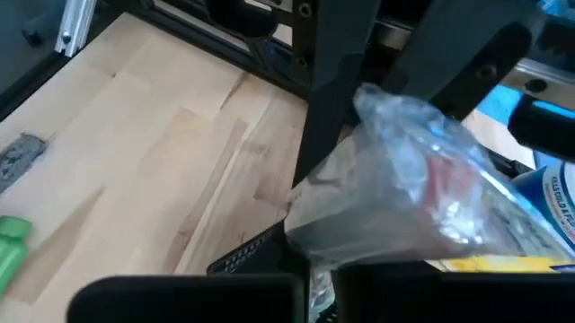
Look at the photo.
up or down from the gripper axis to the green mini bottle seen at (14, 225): down
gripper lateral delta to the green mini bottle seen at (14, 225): 25 centimetres to the left
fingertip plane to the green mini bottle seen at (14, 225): 12 centimetres
